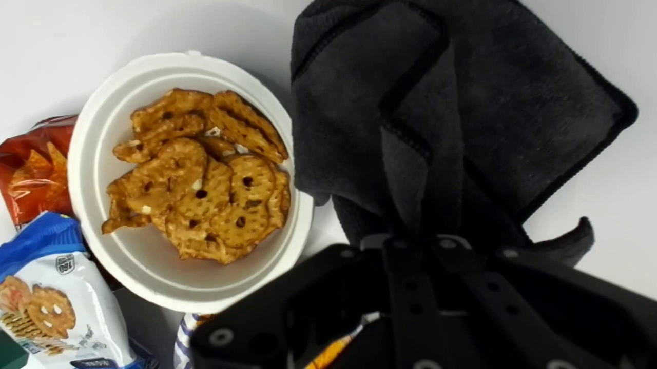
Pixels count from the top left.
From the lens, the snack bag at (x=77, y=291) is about 0.23 m away.
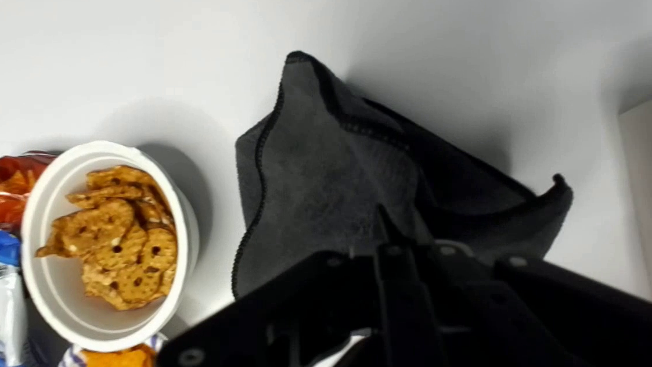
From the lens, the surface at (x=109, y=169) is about 0.34 m away.
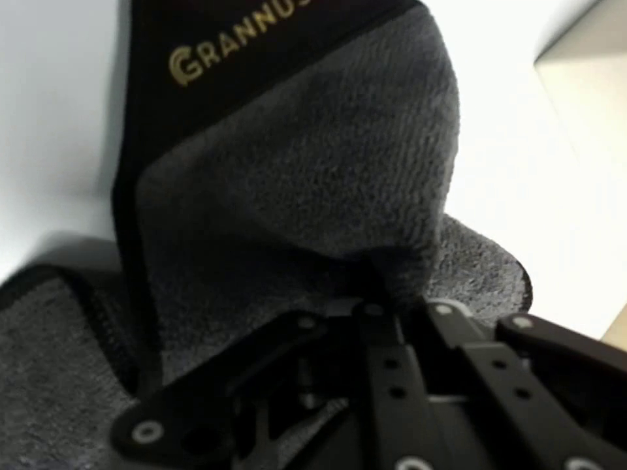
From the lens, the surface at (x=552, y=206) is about 0.23 m away.
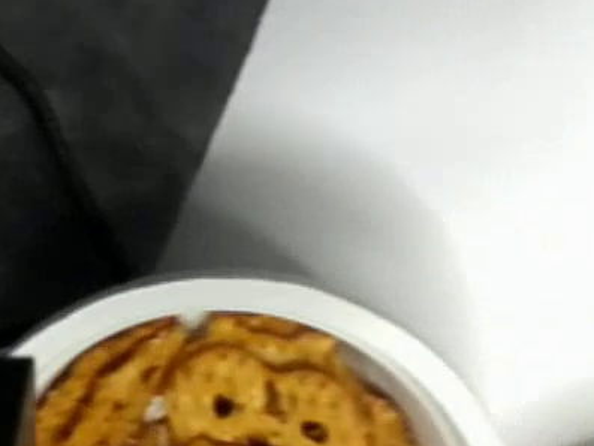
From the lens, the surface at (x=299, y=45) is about 0.31 m away.
